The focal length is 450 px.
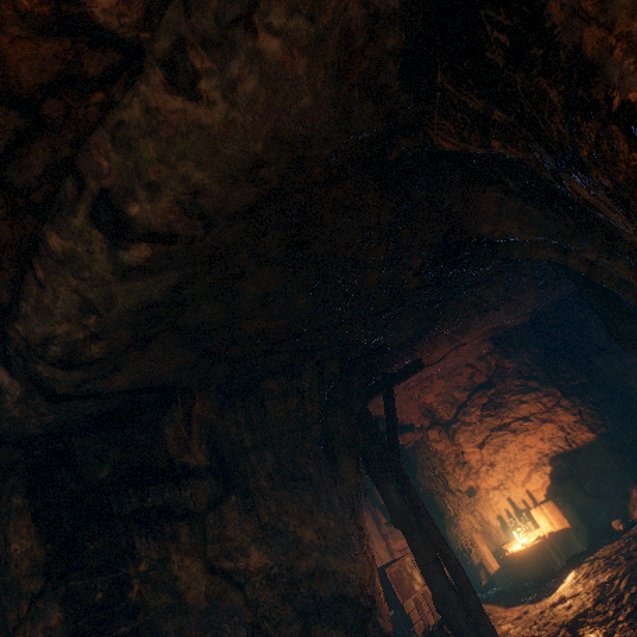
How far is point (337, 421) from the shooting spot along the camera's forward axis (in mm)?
7167

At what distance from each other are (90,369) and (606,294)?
675cm

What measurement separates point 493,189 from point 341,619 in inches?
215

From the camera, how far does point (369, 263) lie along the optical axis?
507 centimetres

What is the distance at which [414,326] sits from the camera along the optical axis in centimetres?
741

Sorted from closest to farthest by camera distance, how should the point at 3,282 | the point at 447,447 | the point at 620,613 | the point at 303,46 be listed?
the point at 303,46 → the point at 3,282 → the point at 620,613 → the point at 447,447

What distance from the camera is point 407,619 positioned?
8927 mm

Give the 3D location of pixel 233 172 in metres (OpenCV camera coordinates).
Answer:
(-0.60, -1.04, 3.24)

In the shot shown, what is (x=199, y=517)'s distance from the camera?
504 cm

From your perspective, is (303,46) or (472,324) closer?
(303,46)

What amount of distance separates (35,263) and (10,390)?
56.8 inches

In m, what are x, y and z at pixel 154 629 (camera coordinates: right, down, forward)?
(-1.51, 2.86, 4.10)

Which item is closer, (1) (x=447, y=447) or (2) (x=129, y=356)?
(2) (x=129, y=356)

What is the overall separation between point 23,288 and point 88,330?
0.69 m

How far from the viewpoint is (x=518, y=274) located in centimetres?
761

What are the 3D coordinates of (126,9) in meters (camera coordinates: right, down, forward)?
(-1.14, -1.84, 2.73)

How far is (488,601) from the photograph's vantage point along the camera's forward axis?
29.1ft

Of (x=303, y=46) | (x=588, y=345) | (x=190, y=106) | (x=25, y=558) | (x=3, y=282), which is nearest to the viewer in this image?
(x=303, y=46)

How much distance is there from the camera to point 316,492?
252 inches

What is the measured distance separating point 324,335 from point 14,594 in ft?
13.5

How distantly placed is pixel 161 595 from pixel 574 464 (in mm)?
8992

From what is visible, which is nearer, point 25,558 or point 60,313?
point 60,313

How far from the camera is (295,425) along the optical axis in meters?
6.58
